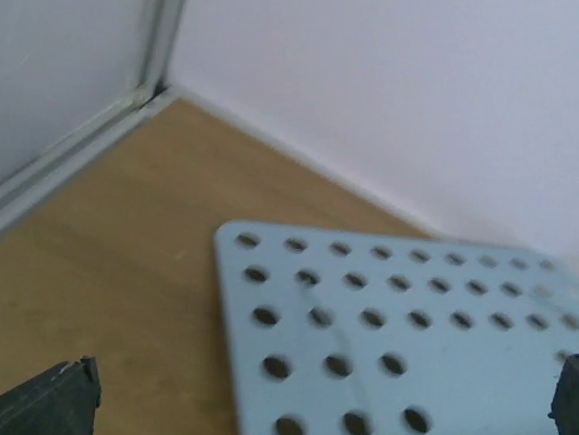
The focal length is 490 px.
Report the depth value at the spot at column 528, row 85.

about 17.4 in

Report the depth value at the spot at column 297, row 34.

about 19.3 in

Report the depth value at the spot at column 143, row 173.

about 17.4 in

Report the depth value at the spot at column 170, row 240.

about 15.7 in

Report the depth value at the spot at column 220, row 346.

about 13.8 in

